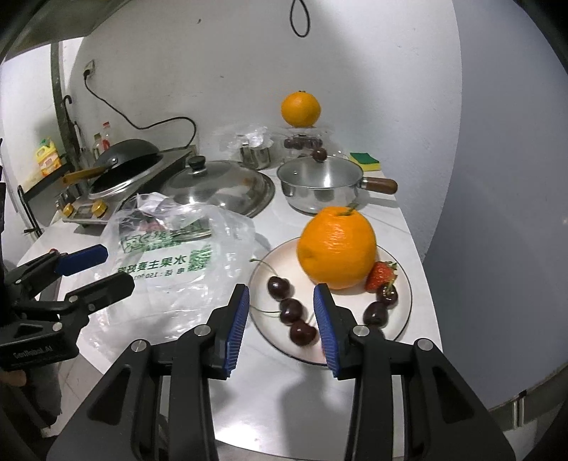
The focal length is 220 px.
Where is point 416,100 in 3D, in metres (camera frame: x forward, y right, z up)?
(0.466, 0.400, 0.388)

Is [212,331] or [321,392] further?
[321,392]

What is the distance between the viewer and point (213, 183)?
0.421 metres

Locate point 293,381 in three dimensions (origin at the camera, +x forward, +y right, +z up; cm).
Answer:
(18.0, 1.2, -14.7)

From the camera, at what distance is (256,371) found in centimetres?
19.0

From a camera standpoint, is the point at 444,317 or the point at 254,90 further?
the point at 254,90

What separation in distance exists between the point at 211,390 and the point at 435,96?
0.821 metres

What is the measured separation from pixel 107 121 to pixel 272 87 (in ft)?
2.384

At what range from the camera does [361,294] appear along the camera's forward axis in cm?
24.5

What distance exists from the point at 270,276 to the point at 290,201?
18.2 cm

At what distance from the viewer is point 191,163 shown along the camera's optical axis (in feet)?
1.431

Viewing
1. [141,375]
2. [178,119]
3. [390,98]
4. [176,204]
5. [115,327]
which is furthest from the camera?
[178,119]

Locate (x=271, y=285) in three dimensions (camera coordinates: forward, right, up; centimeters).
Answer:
(24.4, -1.2, -6.1)

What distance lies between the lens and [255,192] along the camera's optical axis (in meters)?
0.455

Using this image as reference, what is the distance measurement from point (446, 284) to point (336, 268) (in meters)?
0.410

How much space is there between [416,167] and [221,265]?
66.3cm

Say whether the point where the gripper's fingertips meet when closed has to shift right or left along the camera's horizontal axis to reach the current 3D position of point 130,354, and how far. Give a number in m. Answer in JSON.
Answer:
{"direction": "left", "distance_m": 0.056}

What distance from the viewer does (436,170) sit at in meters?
0.573

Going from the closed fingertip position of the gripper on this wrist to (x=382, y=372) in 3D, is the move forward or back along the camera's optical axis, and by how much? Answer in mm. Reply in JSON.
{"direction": "back", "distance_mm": 74}

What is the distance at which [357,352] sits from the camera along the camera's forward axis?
0.070 m

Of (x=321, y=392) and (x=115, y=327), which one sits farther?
(x=115, y=327)

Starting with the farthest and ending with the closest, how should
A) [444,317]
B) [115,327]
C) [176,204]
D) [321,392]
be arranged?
[444,317], [176,204], [115,327], [321,392]

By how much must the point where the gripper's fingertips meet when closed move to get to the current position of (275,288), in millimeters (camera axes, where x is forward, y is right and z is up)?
(112, -7, -26)

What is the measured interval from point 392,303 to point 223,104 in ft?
2.300

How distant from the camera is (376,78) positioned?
463 millimetres

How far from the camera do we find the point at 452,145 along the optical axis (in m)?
0.503

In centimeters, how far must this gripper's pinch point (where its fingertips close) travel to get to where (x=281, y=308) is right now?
10.1
